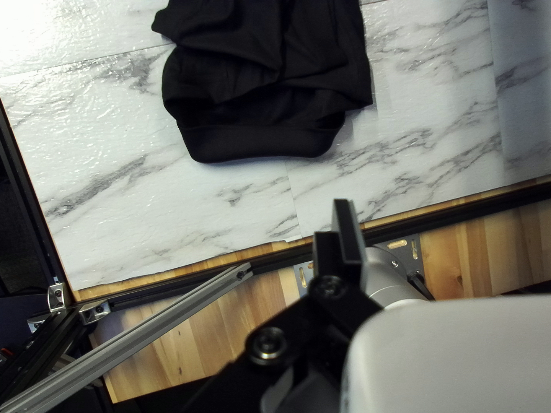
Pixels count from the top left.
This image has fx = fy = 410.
the spot at pixel (258, 18) distance from viewpoint (centimeters) ... 47.7
3D distance between the spot at pixel (393, 85) and the spot at pixel (274, 152) (centimeters) ... 18.5
distance from camera to the spot at pixel (442, 137) (centimeters) ... 54.7
the spot at pixel (427, 251) depth from viewpoint (centimeters) ... 58.0
